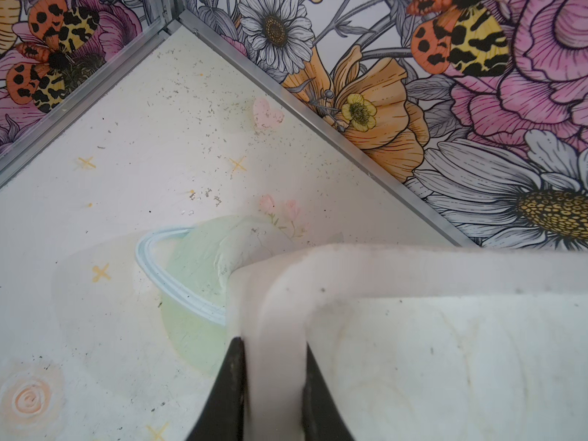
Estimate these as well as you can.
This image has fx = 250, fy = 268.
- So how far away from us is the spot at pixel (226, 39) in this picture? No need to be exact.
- 39 cm
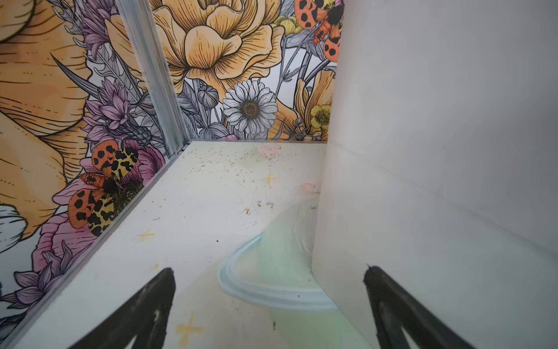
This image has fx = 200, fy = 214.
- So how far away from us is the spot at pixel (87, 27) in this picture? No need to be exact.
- 29 cm
